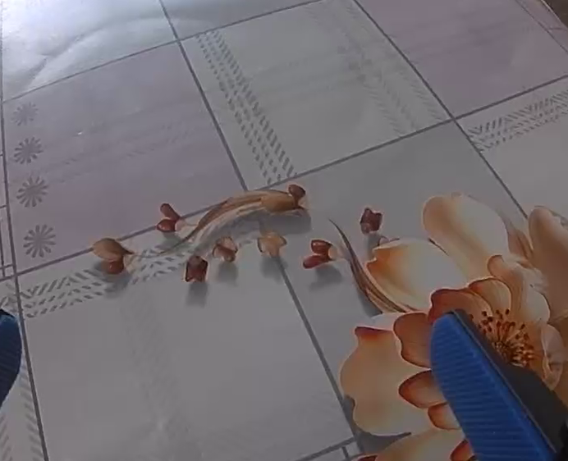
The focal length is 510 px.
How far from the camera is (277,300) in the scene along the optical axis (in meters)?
0.18

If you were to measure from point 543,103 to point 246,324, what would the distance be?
0.18m

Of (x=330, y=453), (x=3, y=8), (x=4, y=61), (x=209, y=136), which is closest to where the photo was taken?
(x=330, y=453)

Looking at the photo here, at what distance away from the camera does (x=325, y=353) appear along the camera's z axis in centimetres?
16.9

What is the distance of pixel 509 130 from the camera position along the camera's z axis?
214 millimetres

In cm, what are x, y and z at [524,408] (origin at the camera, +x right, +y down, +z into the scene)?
(4.3, 3.2, 7.9)

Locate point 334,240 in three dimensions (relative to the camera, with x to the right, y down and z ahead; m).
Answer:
(0.019, 0.004, 0.189)

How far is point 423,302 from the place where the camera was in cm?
17.7

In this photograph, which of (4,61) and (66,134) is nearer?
(66,134)

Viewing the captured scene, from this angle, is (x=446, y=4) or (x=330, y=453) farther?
(x=446, y=4)

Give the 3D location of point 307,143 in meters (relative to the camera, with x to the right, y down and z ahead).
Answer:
(0.010, -0.036, 0.211)

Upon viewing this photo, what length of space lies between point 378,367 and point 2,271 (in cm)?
14.8

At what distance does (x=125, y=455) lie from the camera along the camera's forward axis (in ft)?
0.49

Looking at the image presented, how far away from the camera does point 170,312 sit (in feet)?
0.58

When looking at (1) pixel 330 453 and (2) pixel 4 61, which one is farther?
(2) pixel 4 61

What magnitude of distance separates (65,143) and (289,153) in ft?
0.33

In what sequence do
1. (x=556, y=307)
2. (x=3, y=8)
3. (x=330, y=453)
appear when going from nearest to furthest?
(x=330, y=453)
(x=556, y=307)
(x=3, y=8)

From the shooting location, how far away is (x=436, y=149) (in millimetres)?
209

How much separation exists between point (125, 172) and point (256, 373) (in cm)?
10.1

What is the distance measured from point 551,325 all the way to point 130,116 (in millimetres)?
199

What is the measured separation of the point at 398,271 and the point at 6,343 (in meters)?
0.13

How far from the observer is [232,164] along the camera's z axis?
20.6cm

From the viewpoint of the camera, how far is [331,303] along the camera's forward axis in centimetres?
17.8
